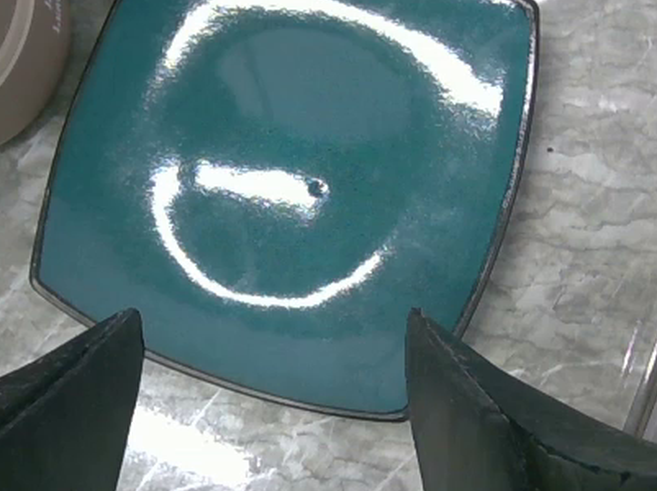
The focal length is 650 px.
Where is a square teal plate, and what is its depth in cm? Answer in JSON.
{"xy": [280, 138], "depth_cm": 26.5}
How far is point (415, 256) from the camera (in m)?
0.246
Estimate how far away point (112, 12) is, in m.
0.280
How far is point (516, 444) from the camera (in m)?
0.076
